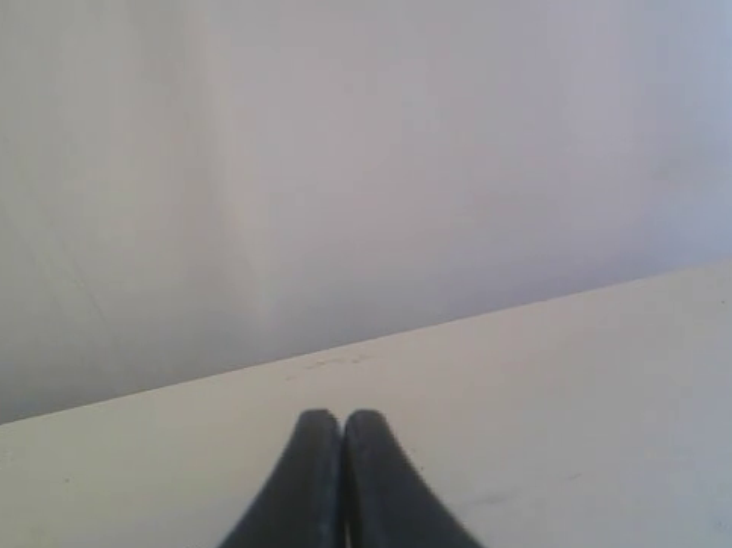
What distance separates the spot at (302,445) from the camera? Maybe 102 millimetres.
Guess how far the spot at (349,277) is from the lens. 800 millimetres, roughly.
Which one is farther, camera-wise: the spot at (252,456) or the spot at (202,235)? The spot at (202,235).
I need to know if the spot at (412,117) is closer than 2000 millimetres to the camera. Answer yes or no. yes
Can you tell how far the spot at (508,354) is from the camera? Its depth is about 649 millimetres.
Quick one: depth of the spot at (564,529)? Looks like 461 millimetres.
